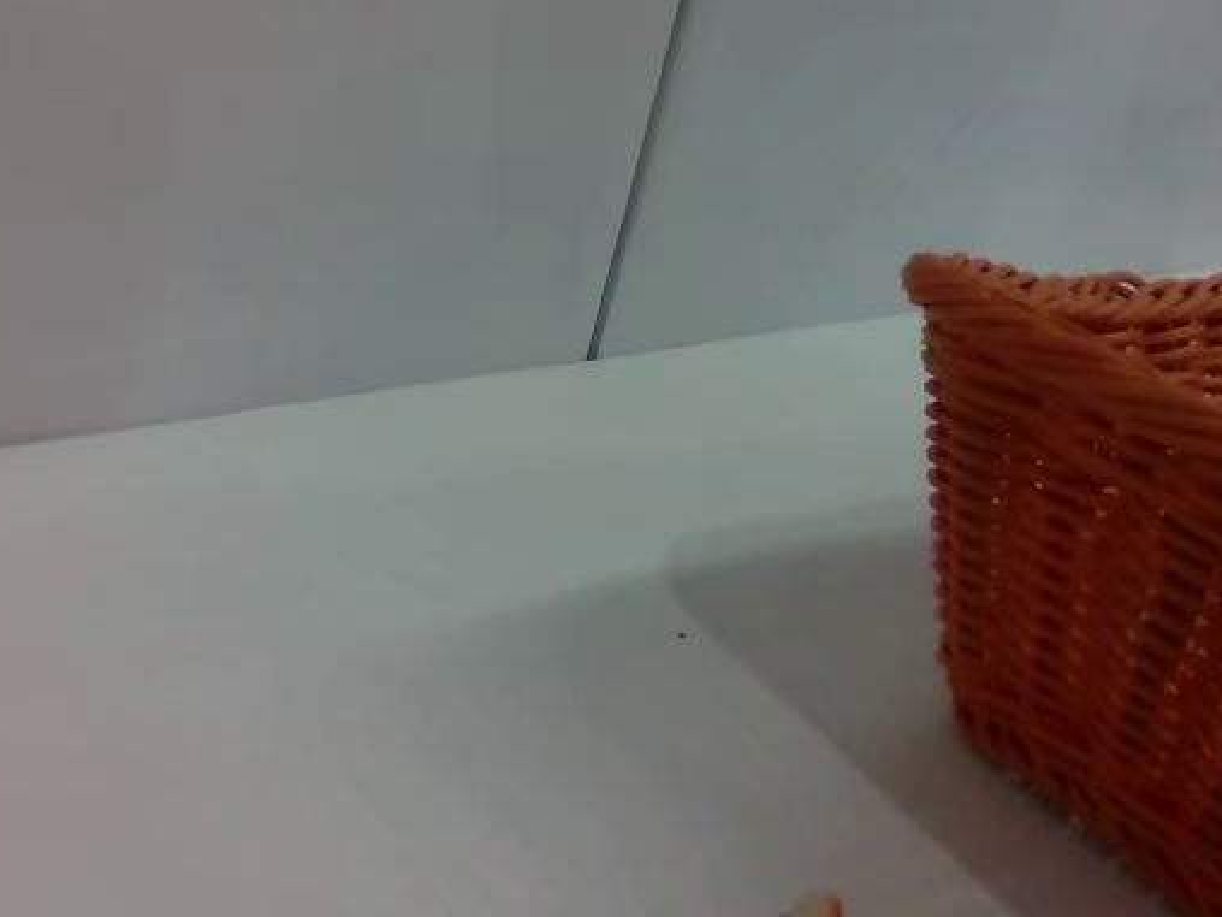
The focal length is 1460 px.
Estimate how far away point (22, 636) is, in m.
0.277
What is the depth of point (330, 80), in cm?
34.0
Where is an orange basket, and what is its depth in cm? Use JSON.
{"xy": [1122, 436], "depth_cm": 24.6}
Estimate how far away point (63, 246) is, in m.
0.318
